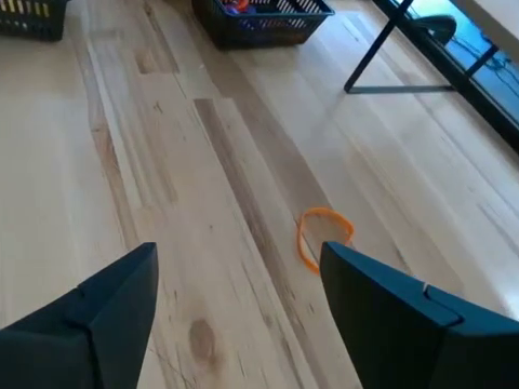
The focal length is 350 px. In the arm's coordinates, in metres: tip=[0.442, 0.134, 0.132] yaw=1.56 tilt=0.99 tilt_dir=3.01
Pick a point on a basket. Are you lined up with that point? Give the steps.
Basket: pixel (20, 17)
Spot straight below the gripper: (190, 350)
Offset right in the image ≈ -0.175 m
Offset up in the image ≈ 0.265 m
Image right, in the arm's axes = (cos(yaw), sin(yaw)) = (cos(1.56), sin(1.56)) = (0.011, 1.000)
Image up, in the arm's axes = (-sin(yaw), cos(yaw)) = (-1.000, 0.011)
Move = offset right × image right + offset up × image up = -0.175 × (0.011, 1.000) + 0.265 × (-1.000, 0.011) = (-0.267, -0.172) m
Target = tip + move = (0.442, 0.134) + (-0.267, -0.172) = (0.175, -0.038) m
Length of the move = √((-0.267)² + (-0.172)²) = 0.318 m
Lined up (within 0.02 m)? 0.318 ≥ 0.02, so no
